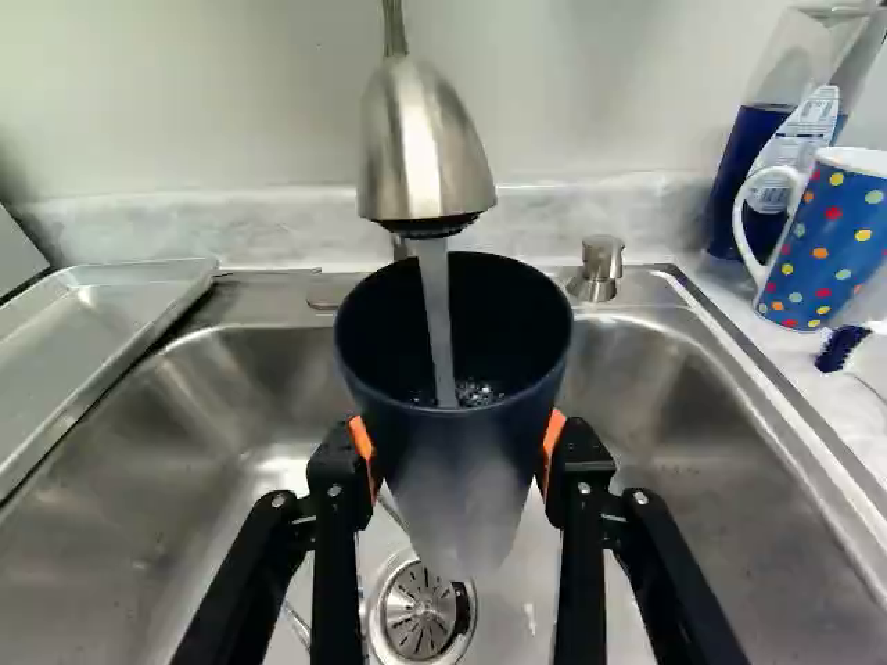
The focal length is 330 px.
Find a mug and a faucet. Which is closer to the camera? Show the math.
Mug: at (833, 241), depth ~ 25.6 cm
Faucet: at (592, 284), depth ~ 35.7 cm
Depths: 25.6 < 35.7
Closer: mug
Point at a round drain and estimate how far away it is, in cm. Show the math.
Pixel: (423, 615)
Edges: (369, 607), (476, 607)
Apparent size = 476 - 369 = 107 px
Actual size ~ 11.2 cm
Distance = focal length * actual size / apparent size = 330 * 11.2 / 107 = 34.5 cm
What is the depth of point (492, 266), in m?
0.128
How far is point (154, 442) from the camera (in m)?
0.328
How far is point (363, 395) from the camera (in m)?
0.085
